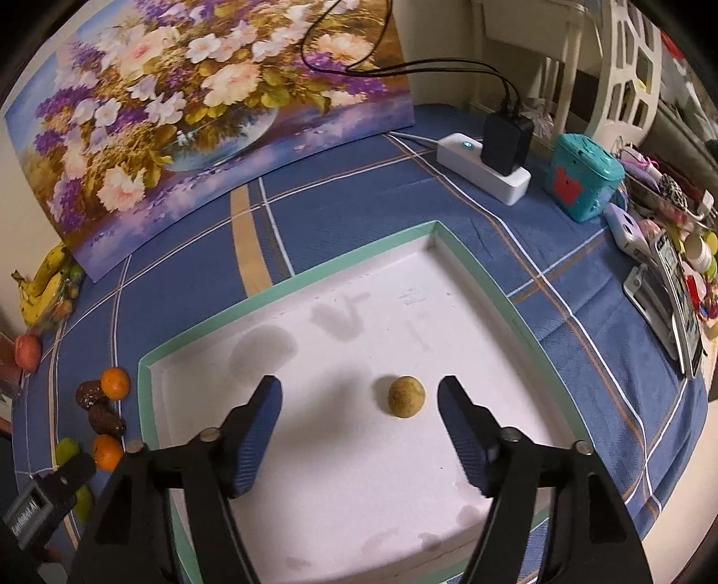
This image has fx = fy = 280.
How wide is the small tan fruit at (407,394), so I know how far to open the claw?
~0.9 in
the depth at the small tan fruit at (407,394)?
~6.2 in
What is the depth value of the power strip at (457,151)?
~10.4 in
Estimate the camera's range to the teal box at (582,195).
~8.1 in
